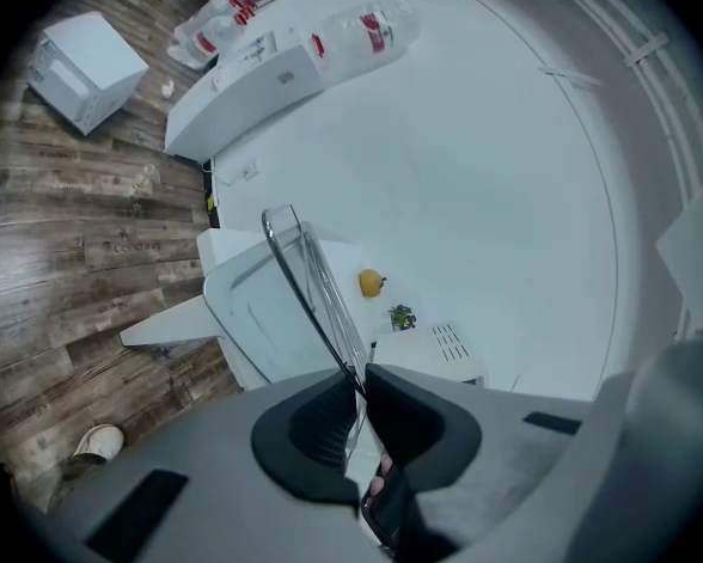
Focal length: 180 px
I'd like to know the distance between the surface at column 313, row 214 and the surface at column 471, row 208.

62.1 cm

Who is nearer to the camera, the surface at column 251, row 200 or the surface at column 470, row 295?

The surface at column 470, row 295

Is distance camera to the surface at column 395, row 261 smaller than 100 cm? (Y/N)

Y

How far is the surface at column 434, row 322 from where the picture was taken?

67.7 cm

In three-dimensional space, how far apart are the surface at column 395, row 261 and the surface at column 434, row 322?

29.5 cm

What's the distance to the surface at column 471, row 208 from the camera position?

57.3 cm

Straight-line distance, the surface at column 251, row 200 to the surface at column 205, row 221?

33.5 cm

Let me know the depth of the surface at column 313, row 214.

70.6 cm

